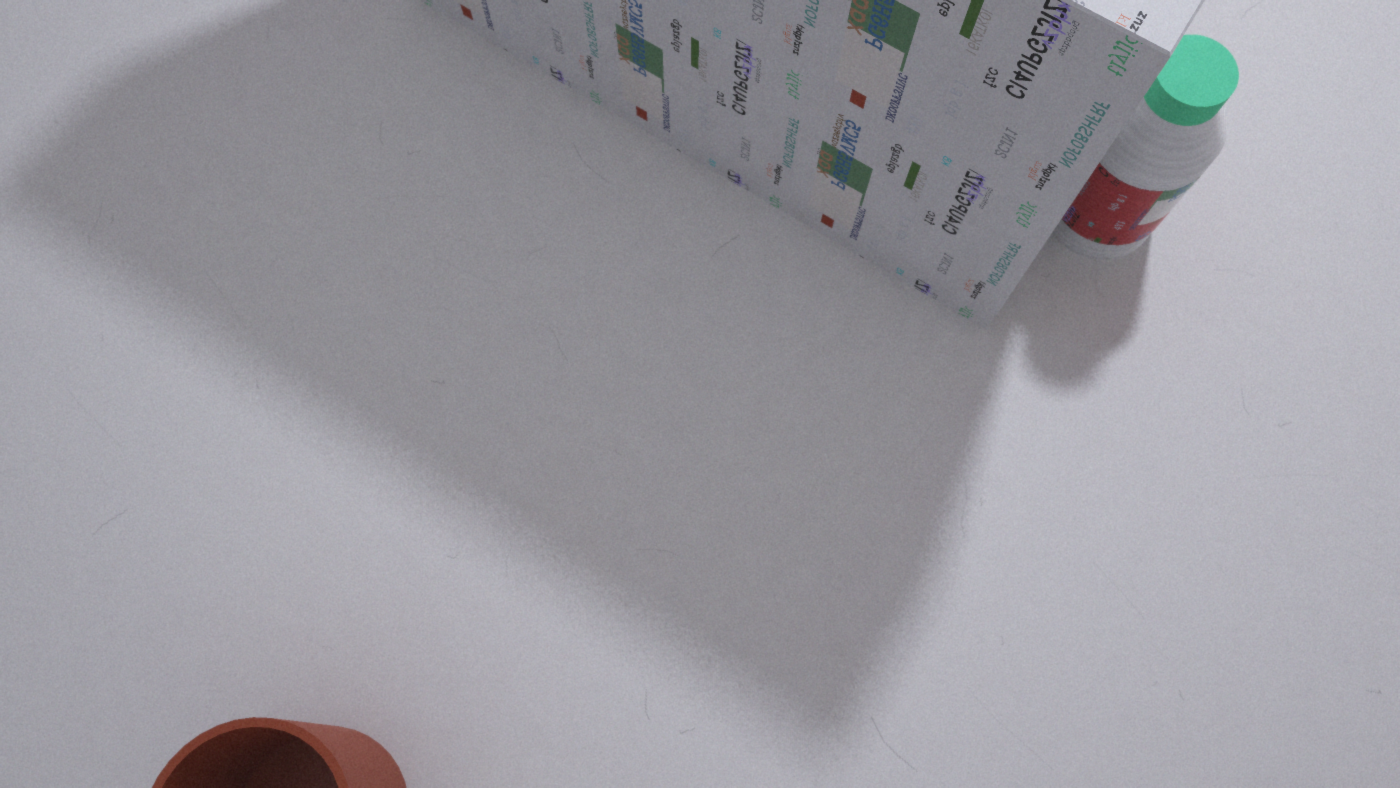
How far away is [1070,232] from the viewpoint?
19.84 inches

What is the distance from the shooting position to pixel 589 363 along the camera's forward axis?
1.630 ft

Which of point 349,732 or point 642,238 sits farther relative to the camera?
point 642,238

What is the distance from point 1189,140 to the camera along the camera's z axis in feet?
1.42

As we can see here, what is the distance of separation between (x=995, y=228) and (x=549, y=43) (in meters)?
0.21

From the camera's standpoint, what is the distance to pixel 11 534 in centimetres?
47.3

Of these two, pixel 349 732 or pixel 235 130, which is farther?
pixel 235 130

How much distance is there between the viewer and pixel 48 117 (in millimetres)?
531

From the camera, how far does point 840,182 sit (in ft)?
1.53

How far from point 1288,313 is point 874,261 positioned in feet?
0.59

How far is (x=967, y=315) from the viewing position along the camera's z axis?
0.50 meters

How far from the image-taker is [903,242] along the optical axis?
1.572 ft

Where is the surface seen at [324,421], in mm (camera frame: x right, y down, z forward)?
(-157, 11, 488)

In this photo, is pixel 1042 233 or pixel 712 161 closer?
pixel 1042 233

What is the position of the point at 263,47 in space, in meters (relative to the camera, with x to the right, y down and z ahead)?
(-0.203, -0.161, 0.543)

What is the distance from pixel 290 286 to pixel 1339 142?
47.5 centimetres

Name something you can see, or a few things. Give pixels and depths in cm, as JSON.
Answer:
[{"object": "bottle", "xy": [1155, 153], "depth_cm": 43.7}]

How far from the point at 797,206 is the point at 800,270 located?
28 mm
